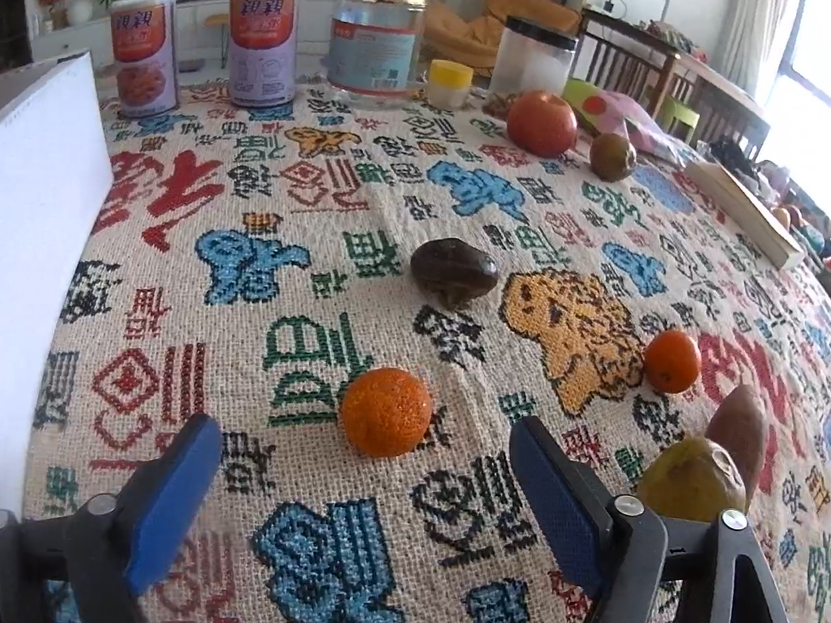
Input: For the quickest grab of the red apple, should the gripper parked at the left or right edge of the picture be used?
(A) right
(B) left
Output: A
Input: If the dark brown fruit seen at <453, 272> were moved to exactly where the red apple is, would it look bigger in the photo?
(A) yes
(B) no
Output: B
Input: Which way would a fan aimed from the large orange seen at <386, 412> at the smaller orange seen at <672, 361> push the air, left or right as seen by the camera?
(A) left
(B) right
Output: B
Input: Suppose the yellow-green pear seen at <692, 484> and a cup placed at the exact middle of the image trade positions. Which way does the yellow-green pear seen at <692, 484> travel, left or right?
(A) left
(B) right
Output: A
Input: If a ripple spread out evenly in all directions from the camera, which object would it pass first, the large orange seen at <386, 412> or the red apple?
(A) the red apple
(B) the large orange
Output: B
